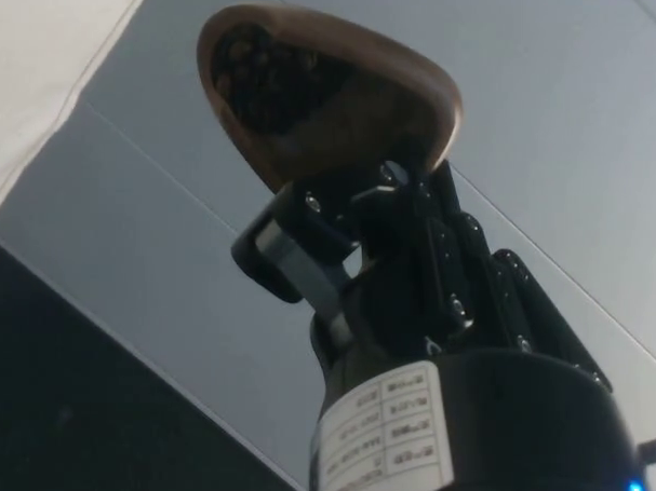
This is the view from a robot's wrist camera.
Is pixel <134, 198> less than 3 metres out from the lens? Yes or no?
Yes
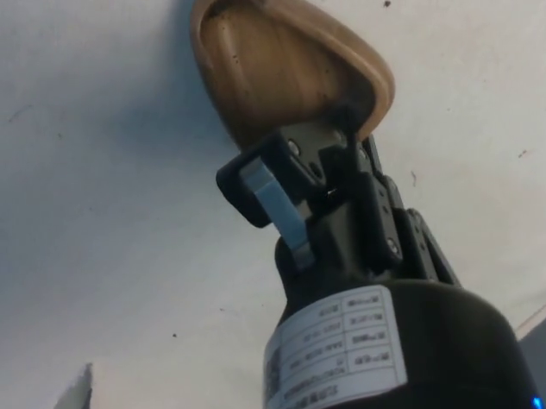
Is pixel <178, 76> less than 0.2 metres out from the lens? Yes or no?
No
